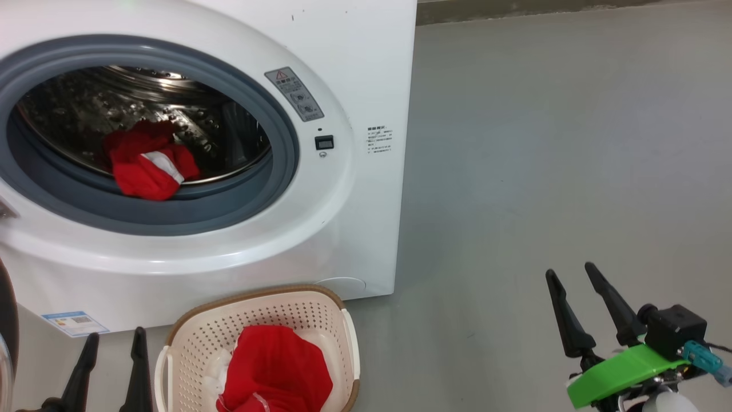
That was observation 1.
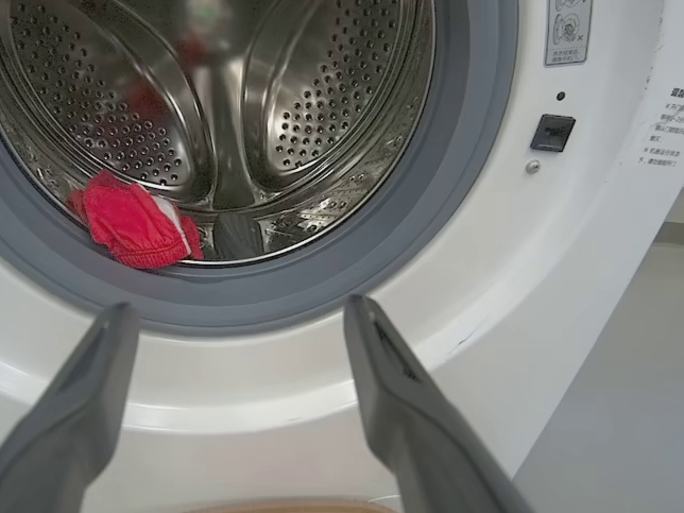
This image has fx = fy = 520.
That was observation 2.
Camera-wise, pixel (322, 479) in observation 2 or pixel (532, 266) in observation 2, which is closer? pixel (532, 266) in observation 2
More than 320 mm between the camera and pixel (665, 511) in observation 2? yes
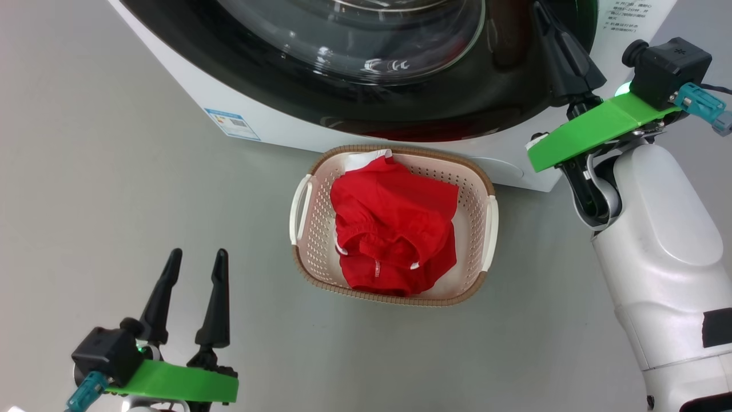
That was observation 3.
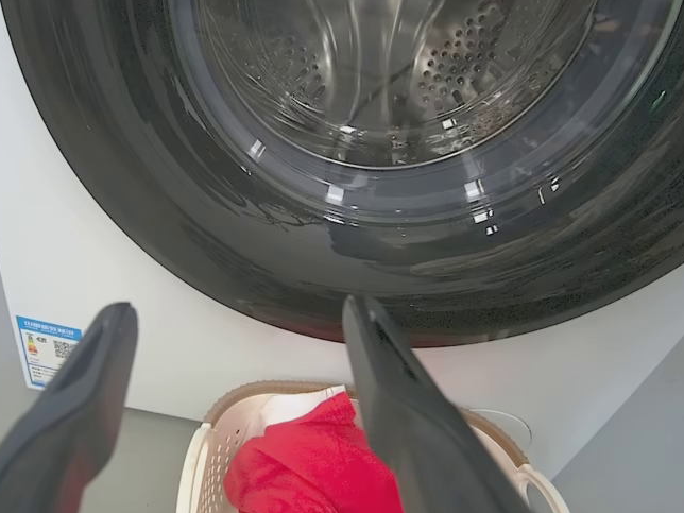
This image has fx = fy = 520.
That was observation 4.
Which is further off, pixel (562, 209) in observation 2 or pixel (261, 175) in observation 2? pixel (261, 175) in observation 2
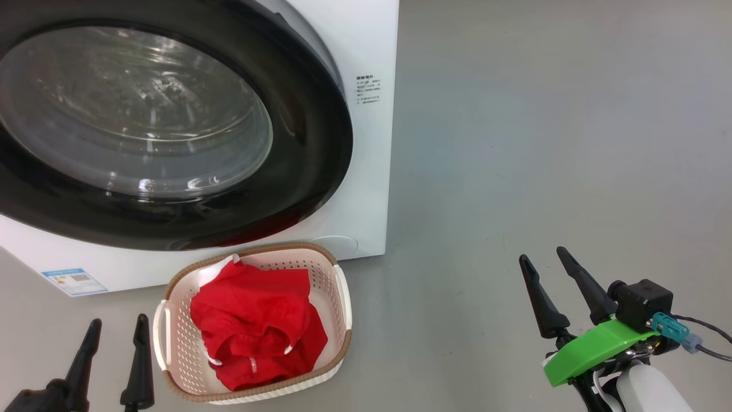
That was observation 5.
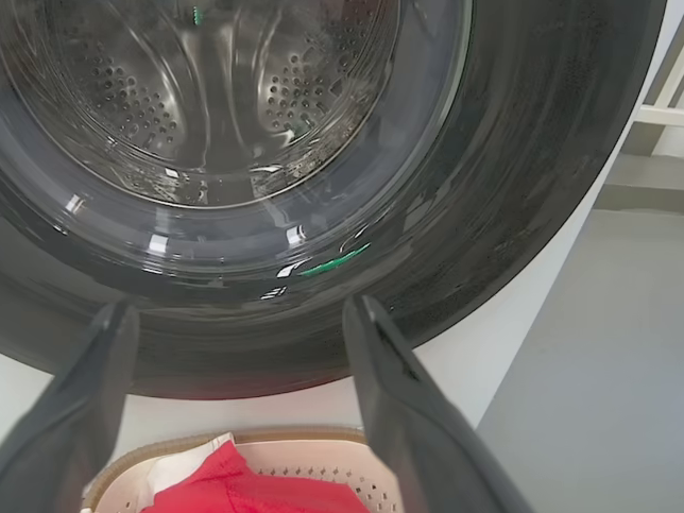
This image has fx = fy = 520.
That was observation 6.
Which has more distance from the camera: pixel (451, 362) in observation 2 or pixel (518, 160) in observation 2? pixel (451, 362) in observation 2
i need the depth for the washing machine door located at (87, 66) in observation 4 286 mm
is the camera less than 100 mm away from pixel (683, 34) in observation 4 no
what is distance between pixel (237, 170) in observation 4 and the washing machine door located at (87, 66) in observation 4 118 mm
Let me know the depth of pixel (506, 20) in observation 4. 325 mm
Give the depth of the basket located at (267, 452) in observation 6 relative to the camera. 466 mm
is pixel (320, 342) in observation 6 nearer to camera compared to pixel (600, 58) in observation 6 no
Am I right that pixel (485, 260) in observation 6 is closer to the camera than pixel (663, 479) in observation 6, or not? yes
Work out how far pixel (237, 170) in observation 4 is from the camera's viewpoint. 353 mm
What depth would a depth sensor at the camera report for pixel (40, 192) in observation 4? 364 mm
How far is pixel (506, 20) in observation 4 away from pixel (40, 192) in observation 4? 344 mm
